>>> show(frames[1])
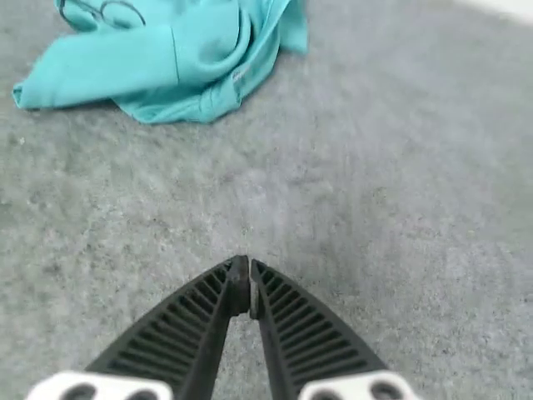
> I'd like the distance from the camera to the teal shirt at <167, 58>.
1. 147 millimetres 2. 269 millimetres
2.
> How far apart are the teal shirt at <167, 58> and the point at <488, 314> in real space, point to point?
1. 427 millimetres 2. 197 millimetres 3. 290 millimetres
3.
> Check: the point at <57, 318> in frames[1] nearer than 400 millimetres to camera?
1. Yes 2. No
1.
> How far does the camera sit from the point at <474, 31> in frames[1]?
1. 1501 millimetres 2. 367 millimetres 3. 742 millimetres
2.
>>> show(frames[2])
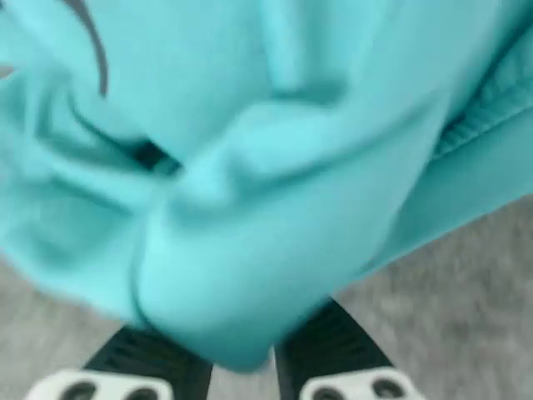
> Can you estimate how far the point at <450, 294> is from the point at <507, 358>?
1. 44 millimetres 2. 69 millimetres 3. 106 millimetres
1.
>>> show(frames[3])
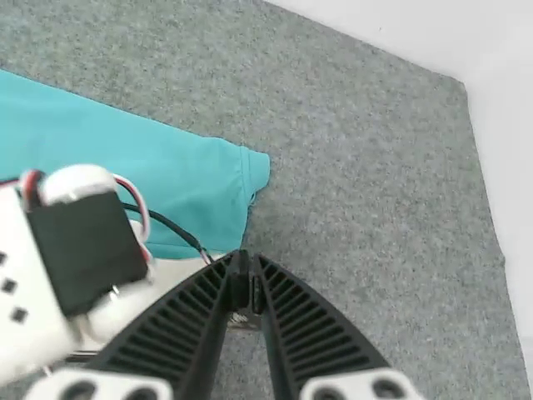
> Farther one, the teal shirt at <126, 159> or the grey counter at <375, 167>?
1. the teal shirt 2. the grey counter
2.
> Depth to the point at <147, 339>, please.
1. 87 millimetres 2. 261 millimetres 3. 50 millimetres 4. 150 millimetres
1.
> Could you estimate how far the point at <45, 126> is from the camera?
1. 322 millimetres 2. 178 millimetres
1.
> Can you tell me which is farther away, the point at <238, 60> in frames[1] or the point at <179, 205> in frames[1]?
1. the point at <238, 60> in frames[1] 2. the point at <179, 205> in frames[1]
1.
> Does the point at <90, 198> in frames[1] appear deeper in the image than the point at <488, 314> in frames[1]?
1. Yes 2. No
2.
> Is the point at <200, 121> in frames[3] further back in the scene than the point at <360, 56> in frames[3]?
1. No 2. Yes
1.
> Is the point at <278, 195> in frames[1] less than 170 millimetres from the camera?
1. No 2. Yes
1.
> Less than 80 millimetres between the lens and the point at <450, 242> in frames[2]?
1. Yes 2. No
2.
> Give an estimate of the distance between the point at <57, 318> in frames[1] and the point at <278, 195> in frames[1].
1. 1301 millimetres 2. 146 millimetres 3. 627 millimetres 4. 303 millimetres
2.
